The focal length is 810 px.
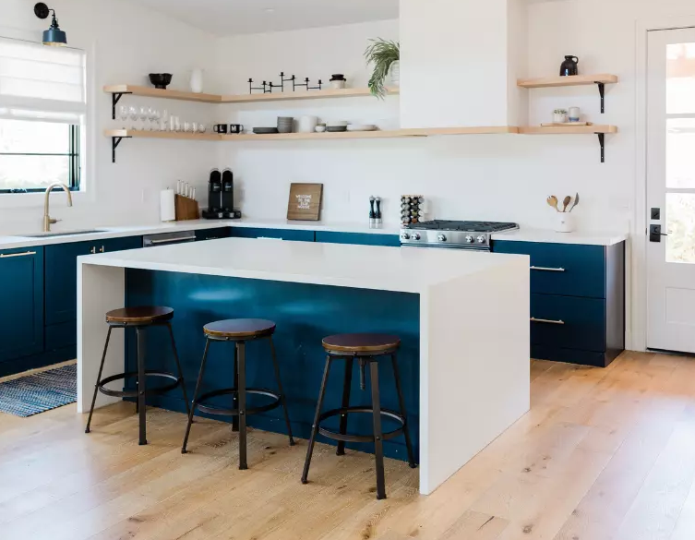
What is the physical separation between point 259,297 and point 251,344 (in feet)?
0.77

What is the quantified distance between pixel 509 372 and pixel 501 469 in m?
0.66

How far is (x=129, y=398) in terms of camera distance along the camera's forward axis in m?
4.30

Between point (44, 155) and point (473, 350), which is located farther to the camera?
point (44, 155)

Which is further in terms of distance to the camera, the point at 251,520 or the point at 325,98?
the point at 325,98

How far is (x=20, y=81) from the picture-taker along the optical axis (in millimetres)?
5607

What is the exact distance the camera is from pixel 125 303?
445 cm

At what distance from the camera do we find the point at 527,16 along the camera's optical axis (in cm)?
584

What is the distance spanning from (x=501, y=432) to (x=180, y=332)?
5.64 ft

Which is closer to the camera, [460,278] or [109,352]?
[460,278]

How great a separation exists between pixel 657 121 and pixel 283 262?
120 inches

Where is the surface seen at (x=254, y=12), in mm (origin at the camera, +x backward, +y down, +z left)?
(-6465, -2069, 749)

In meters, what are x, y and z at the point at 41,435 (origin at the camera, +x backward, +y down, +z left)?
(-3.85, 0.79, 1.46)

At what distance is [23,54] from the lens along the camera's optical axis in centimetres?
562

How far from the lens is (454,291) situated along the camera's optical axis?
3.32m

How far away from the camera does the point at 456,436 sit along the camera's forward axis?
3393mm

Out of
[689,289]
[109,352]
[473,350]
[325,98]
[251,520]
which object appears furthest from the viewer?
[325,98]

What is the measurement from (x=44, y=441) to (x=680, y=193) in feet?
13.8

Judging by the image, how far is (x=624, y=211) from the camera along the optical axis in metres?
5.60

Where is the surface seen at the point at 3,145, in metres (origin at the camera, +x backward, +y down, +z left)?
(-5.57, -0.86, 2.38)

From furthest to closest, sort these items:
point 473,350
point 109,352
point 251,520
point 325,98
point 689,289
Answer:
point 325,98, point 689,289, point 109,352, point 473,350, point 251,520

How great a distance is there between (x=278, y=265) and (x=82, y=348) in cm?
126

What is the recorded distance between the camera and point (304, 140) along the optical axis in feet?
22.9
